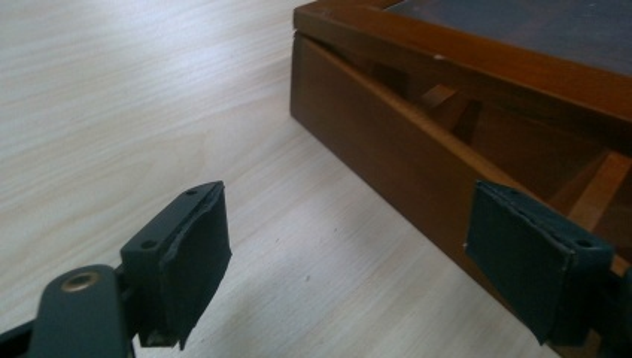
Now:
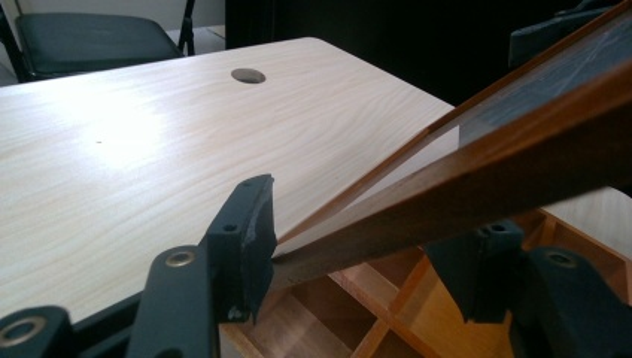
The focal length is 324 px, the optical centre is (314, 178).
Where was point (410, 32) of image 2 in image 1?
out of view
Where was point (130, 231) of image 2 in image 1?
[205, 13]
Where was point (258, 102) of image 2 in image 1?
out of view
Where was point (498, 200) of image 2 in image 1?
on the gripper
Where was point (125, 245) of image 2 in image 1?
[201, 22]
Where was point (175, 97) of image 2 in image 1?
out of view
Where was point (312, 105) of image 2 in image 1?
out of view
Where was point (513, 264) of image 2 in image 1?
on the gripper
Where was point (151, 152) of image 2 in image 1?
out of view
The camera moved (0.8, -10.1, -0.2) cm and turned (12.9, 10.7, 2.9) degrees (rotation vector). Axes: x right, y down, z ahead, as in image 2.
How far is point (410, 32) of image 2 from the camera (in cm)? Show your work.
Same point in image 1: out of view, so can't triangulate
Estimated depth ≈ 98.6 cm
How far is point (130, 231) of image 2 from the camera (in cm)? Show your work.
Same point in image 1: (205, 13)
Lens distortion: small
With the camera's turn undone = (205, 13) rotated by (-12.9, -10.7, -2.9) degrees = (138, 94)
Disparity in y = 94 - 231 = -137 px
Pixels from centre = 94 - 178 = -84 px
Depth = (focal length · move down - pixels from centre · move ahead) / disparity = (324 · (-10.1) - (-84) · (-0.2)) / (-137) = (-3272.4 - 16.8) / (-137) = -3289.2 / (-137) = 24.0 cm
